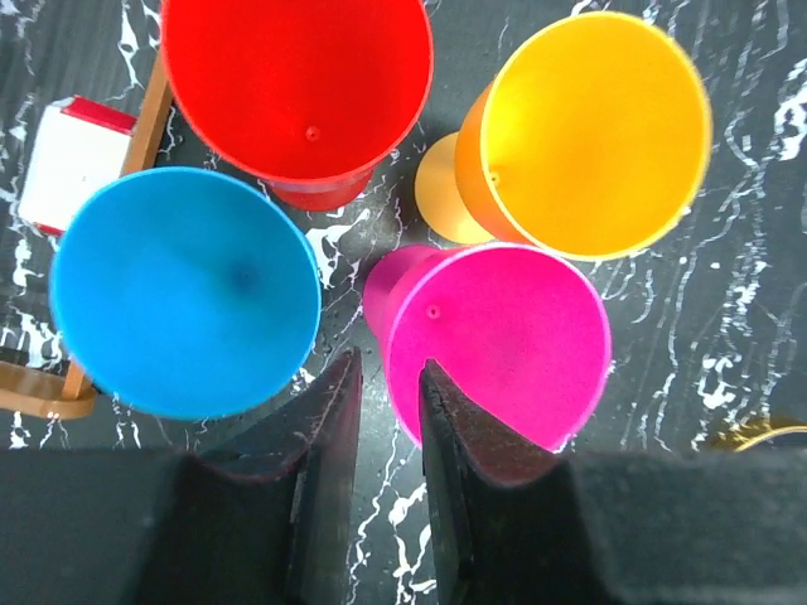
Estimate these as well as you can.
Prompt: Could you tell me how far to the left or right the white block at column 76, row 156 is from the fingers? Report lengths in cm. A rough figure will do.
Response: Left: 18 cm.

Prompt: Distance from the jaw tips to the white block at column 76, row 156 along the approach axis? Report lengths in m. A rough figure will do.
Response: Approximately 0.16 m.

